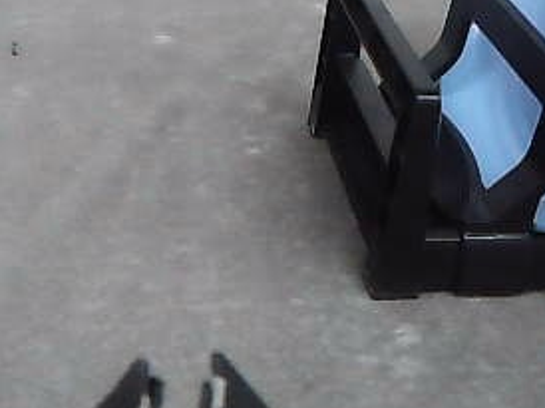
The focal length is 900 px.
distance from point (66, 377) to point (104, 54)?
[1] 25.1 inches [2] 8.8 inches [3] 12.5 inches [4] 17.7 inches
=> [2]
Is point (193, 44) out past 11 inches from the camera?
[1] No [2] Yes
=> [2]
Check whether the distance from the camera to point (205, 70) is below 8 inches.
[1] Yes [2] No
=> [2]
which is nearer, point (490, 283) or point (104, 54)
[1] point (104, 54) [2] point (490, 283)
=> [2]
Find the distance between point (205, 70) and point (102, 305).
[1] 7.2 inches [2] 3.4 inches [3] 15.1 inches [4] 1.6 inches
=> [1]
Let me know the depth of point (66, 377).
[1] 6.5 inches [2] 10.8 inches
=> [2]
